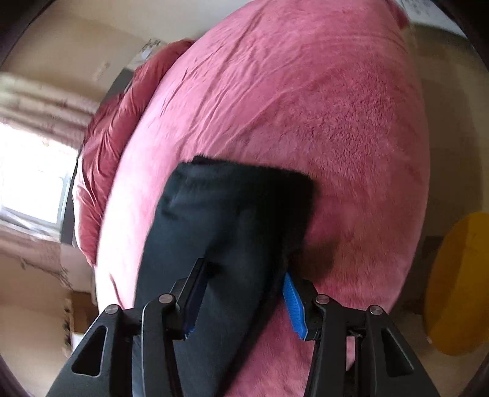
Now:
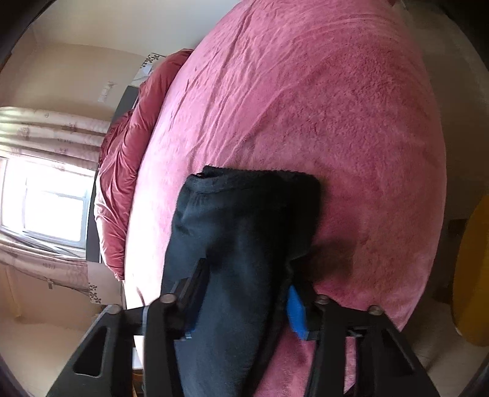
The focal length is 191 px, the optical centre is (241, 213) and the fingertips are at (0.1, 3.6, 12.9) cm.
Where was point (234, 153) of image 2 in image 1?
[228, 146]
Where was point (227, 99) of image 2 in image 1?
[225, 93]
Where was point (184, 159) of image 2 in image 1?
[173, 147]
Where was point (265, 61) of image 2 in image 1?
[270, 62]
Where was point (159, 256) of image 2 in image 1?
[137, 242]
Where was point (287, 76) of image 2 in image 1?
[290, 79]
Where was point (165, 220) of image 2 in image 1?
[147, 207]
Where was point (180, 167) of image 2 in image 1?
[168, 154]
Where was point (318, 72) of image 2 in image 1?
[321, 81]
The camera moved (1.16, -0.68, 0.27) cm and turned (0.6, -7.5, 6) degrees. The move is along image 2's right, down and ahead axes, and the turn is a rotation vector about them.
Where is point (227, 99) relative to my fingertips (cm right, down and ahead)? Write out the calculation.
In image 1: (225, 93)
Lens distortion: too large to triangulate
Estimated depth ~ 25.2 cm
Right of the camera ~ -2.2 cm
Down from the camera ~ -17.3 cm
From the fingertips = (right, down, depth) - fingertips = (-2.2, -17.3, 25.2) - (0.1, 3.6, 12.9) = (-2.3, -20.9, 12.3) cm
Between the fingers? no
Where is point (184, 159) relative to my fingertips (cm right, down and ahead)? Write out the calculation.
In image 1: (173, 147)
Lens distortion: too large to triangulate
Estimated depth ~ 30.7 cm
Right of the camera ~ -9.8 cm
Down from the camera ~ -9.2 cm
From the fingertips = (right, down, depth) - fingertips = (-9.8, -9.2, 30.7) - (0.1, 3.6, 12.9) = (-9.9, -12.8, 17.8) cm
Between the fingers? no
